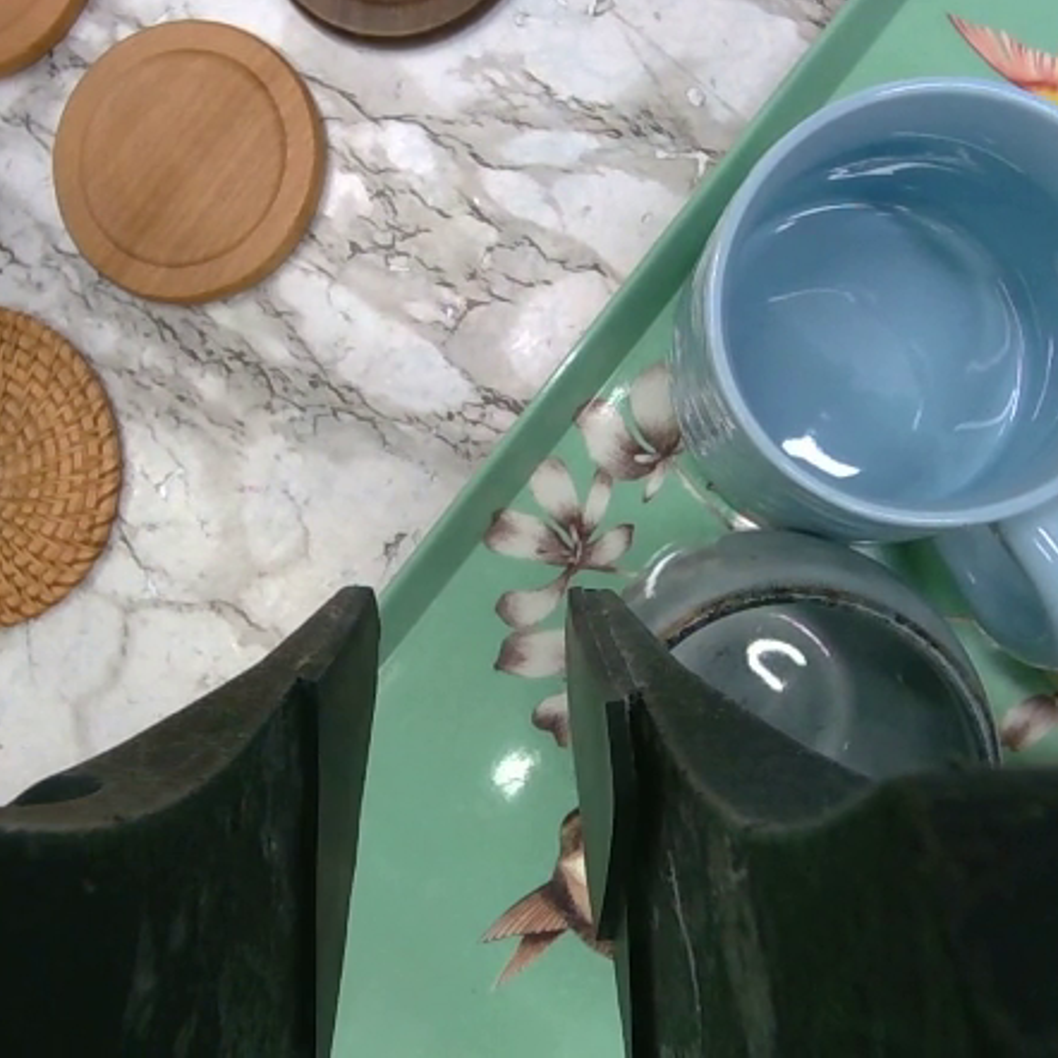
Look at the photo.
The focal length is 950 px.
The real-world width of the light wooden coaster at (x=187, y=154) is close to 87 mm.
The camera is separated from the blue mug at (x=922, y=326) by 264 mm.
